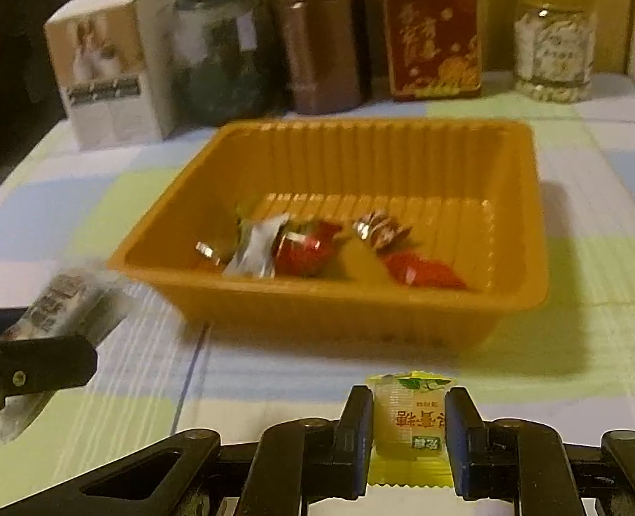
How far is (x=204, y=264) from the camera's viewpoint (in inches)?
15.68

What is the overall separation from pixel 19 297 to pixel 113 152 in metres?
0.25

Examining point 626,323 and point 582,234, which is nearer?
point 626,323

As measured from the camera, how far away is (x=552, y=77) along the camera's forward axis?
1.736ft

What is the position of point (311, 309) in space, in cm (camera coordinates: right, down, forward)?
(-0.3, 2.9, 30.0)

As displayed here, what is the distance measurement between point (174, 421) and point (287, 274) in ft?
0.41

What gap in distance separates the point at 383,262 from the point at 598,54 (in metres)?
0.48

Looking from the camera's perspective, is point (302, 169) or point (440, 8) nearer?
point (302, 169)

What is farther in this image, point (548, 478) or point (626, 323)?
point (626, 323)

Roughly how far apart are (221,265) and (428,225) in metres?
0.16

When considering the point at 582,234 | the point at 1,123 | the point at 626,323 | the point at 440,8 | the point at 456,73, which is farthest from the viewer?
the point at 1,123

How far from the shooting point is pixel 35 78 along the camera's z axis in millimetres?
776

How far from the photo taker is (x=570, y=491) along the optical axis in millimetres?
64

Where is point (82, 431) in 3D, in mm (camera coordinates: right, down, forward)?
(-156, 109, 304)

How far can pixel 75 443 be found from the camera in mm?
297

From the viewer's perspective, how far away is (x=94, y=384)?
335 millimetres

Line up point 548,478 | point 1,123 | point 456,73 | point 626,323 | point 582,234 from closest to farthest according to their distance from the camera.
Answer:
point 548,478
point 626,323
point 582,234
point 456,73
point 1,123

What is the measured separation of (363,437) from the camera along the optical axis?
3.86 inches

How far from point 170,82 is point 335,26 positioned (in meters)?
0.21

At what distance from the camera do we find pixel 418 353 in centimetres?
30.9

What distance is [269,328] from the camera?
0.34 meters

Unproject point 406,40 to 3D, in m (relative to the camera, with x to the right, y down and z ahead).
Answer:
(0.091, -0.241, 0.539)

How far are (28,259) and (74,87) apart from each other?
9.17 inches
